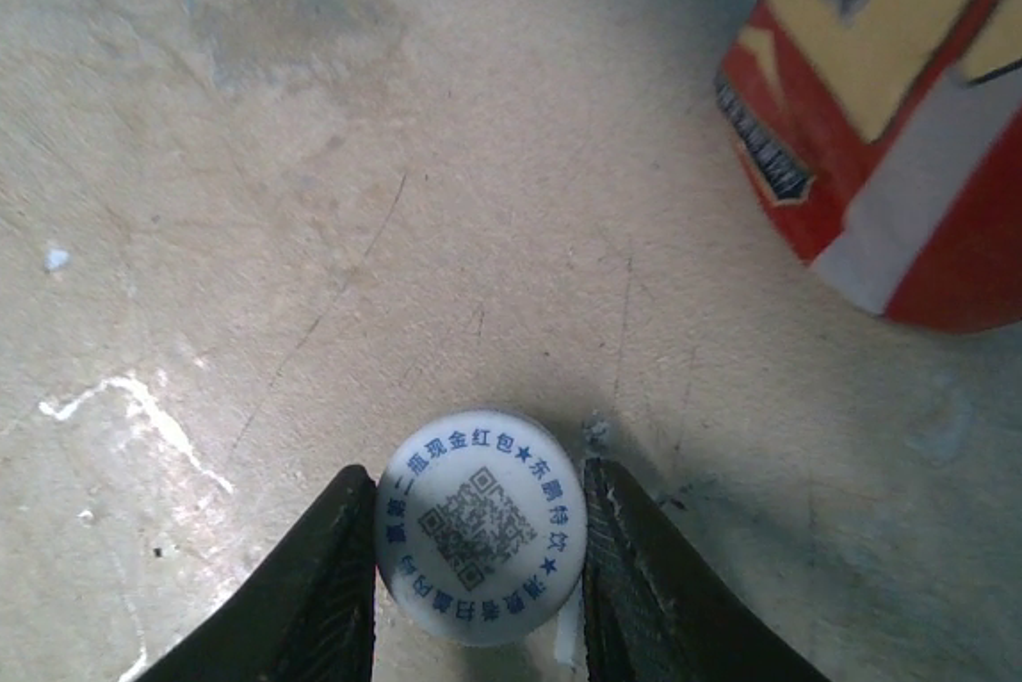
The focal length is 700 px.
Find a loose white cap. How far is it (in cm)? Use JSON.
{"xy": [476, 526], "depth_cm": 9.0}
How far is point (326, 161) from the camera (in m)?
0.134
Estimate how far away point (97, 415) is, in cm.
12.4
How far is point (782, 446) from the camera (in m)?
0.113
